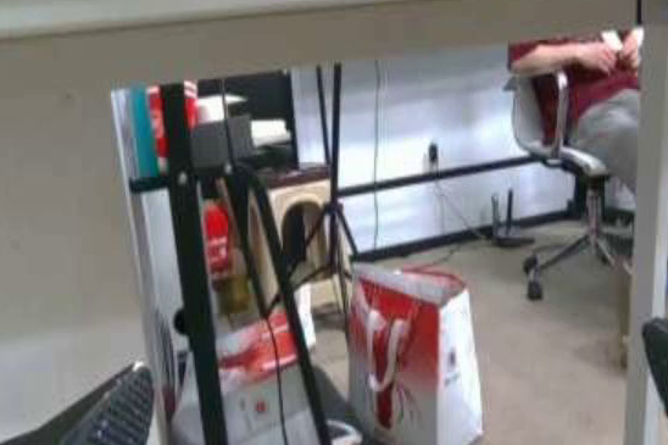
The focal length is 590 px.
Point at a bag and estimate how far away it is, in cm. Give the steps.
Pixel: (416, 399)
Edge pixels: (349, 369), (477, 364)
Span in the image = sqrt((477 - 349)^2 + (369 - 364)^2) = 128 px
Actual span: about 30.6 cm
Depth = focal length * actual span / span in the image = 590 * 30.6 / 128 = 141.0 cm
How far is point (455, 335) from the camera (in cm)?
128.7
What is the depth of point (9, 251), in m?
0.754
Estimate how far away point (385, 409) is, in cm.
137.8
